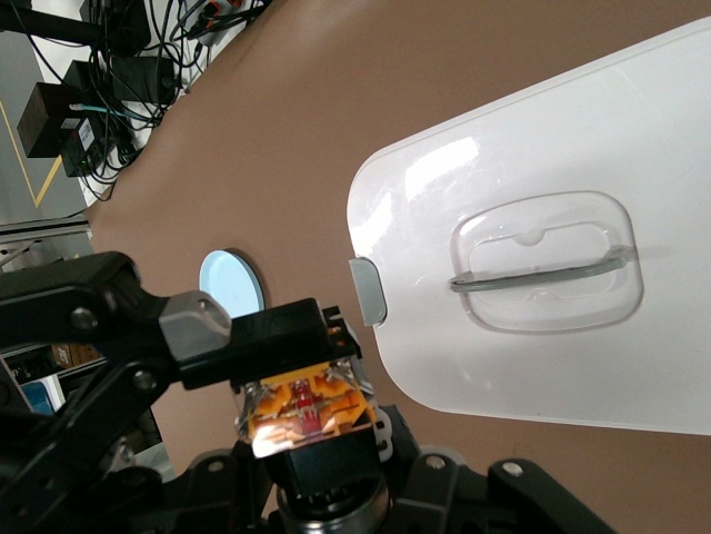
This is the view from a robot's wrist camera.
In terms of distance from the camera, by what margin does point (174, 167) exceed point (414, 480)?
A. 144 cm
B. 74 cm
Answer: B.
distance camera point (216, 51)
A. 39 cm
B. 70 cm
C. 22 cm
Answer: B.
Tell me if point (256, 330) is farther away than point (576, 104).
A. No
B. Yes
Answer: A.
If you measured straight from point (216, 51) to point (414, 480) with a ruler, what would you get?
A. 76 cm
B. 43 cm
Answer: A.
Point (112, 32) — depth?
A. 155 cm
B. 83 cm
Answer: B.
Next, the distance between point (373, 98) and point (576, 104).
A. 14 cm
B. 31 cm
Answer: B.
